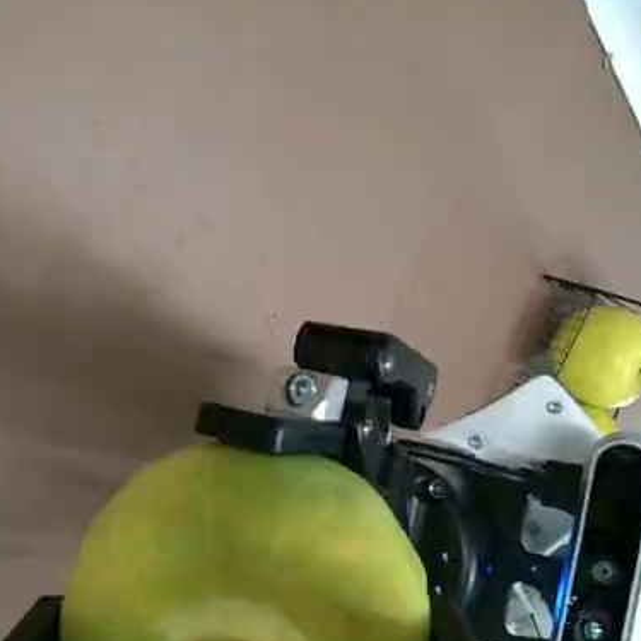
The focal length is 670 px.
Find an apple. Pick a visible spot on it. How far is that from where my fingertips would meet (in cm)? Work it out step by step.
Where the fingertips would meet: pixel (251, 614), depth ~ 15.6 cm
Apple: pixel (243, 623), depth ~ 12.2 cm
Forward = object depth - fingertip depth = 12.2 - 15.6 = -3.4 cm
Right of the fingertips ~ 0.0 cm
Down from the fingertips ~ -0.9 cm
Total distance = sqrt(forward**2 + right**2 + down**2) = sqrt((-3.4)**2 + 0.0**2 + (-0.9)**2) = 3.5 cm
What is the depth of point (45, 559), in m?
0.482
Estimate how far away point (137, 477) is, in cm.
14.1
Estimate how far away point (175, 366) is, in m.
0.486
